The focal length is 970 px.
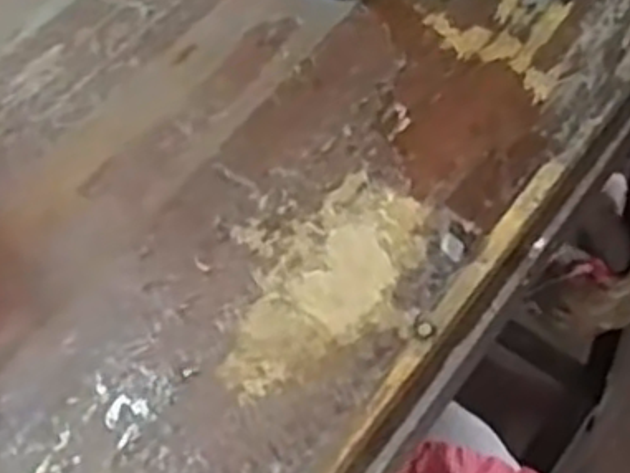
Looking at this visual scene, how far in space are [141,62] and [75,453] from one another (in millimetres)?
227

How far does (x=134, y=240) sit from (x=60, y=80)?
123 mm

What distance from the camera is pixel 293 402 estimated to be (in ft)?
1.488

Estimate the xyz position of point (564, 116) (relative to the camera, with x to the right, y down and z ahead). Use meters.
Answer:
(0.133, -0.064, 0.503)

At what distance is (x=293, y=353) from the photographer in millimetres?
466

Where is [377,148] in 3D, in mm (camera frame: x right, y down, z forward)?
(34, -47, 512)

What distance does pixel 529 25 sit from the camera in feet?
1.758

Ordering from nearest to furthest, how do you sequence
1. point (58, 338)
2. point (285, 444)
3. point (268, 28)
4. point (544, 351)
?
point (285, 444), point (58, 338), point (268, 28), point (544, 351)

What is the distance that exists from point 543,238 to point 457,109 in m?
0.085

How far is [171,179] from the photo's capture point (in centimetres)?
52.3

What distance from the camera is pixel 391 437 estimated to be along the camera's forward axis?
45.5 cm

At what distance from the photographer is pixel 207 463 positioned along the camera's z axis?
448 mm

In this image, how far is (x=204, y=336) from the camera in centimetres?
47.8

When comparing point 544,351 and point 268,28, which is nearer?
point 268,28

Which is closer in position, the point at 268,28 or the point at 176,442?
the point at 176,442

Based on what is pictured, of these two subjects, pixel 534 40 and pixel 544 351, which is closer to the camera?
pixel 534 40

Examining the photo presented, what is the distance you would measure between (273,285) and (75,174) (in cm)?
13.3

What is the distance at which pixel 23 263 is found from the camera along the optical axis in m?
0.512

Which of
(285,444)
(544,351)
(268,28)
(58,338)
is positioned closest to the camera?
(285,444)

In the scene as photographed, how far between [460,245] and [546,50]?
13.2 cm

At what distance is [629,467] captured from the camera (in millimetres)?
1147

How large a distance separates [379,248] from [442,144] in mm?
69

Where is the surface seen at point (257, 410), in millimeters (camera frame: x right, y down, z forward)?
(-26, 80, 456)
